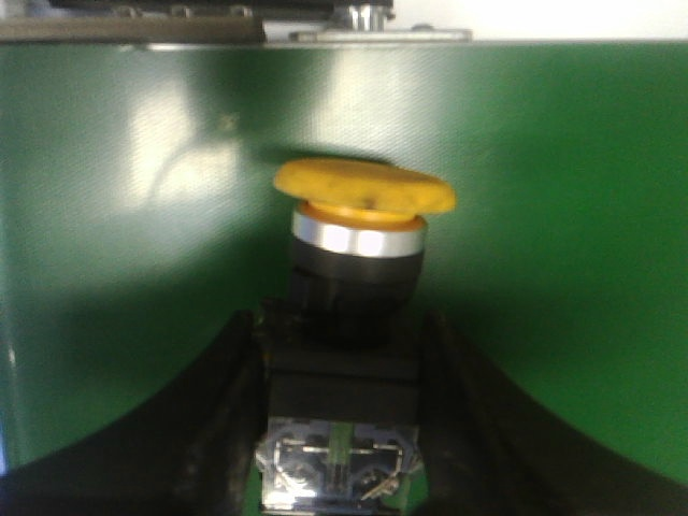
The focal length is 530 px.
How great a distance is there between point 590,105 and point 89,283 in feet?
0.474

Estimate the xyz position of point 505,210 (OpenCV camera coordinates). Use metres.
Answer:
(0.046, -0.007, 0.150)

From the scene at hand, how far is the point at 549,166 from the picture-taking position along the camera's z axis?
149 mm

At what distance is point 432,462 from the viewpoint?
0.106 metres

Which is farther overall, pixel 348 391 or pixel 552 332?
pixel 552 332

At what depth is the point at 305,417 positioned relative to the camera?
113 mm

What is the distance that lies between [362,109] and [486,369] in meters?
0.075

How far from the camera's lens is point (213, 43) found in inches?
5.30

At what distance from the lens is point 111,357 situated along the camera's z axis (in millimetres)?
145

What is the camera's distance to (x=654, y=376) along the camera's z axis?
16.5cm

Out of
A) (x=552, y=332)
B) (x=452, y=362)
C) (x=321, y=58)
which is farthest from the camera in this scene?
(x=552, y=332)

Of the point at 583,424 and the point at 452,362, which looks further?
the point at 583,424

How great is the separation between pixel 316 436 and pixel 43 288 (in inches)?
3.27

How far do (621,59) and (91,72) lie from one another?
140 mm

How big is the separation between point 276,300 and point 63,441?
0.076m

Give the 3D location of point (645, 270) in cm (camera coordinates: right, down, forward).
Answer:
(8.9, 1.1, 15.8)

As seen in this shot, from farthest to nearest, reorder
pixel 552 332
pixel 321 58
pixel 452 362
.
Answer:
pixel 552 332, pixel 321 58, pixel 452 362

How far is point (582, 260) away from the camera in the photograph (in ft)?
0.510

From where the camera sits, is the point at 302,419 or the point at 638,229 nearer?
the point at 302,419

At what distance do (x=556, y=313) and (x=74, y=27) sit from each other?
0.152 metres

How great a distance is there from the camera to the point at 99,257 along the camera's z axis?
0.140m

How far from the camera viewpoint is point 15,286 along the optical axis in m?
0.140

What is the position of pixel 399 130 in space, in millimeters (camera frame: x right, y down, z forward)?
(15, -28, 143)
